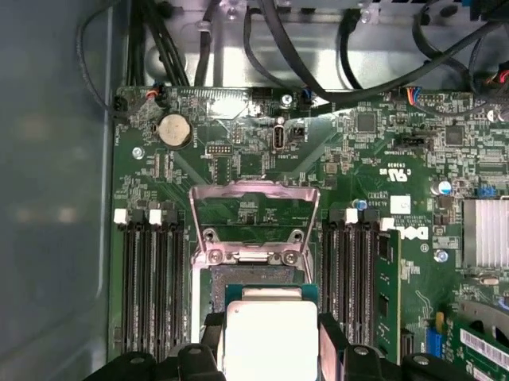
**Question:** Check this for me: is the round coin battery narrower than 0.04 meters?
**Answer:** yep

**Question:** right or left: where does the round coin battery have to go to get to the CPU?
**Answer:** right

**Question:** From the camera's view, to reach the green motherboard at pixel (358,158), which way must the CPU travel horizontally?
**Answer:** right

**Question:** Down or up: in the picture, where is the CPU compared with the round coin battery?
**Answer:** down

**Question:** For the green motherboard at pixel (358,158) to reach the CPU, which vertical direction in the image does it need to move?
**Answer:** down

